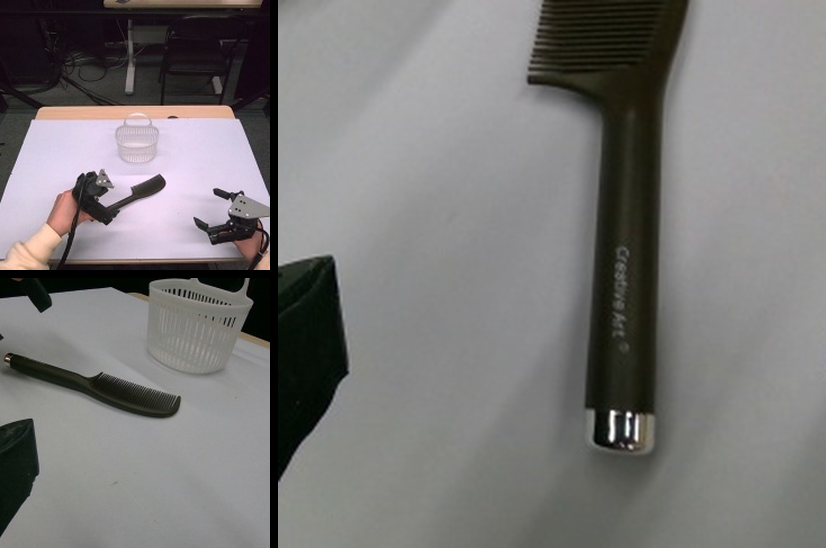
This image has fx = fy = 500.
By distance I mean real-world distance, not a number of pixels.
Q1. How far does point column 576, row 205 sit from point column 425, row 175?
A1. 5.2 cm

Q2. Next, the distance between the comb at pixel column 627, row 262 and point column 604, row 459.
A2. 5.7 cm

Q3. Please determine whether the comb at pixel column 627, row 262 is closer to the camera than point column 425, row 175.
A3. yes

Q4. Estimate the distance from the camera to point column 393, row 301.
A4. 15.8 cm

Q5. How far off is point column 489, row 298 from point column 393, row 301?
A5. 3.1 cm

